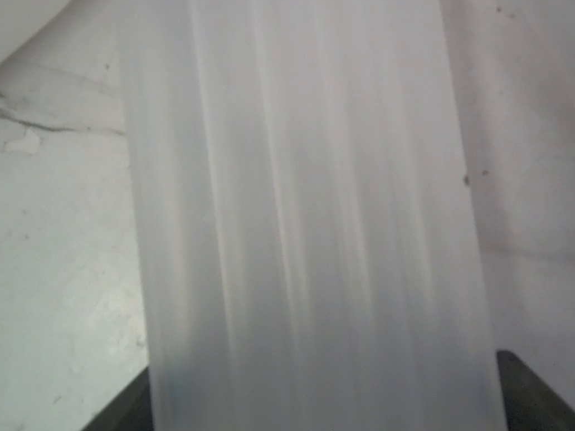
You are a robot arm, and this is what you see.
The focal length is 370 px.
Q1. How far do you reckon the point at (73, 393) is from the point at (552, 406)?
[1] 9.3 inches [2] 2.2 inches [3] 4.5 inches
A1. 3

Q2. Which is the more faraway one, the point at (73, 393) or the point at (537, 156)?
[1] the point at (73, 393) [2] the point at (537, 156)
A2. 1

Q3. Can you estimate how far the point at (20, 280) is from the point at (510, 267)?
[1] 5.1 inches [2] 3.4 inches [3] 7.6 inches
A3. 1

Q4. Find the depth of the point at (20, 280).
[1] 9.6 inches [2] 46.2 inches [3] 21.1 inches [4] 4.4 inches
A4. 4

